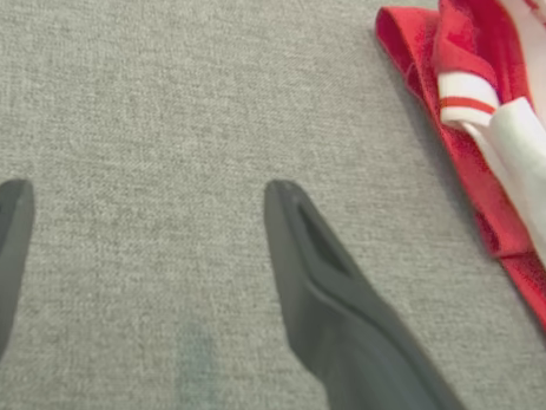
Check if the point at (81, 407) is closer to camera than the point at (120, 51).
Yep

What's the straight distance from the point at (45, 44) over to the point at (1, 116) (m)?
0.033

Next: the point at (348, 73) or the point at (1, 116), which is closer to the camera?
point at (1, 116)

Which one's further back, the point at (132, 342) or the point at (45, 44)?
point at (45, 44)

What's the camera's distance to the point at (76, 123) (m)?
0.148

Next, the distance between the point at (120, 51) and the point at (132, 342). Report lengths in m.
0.092

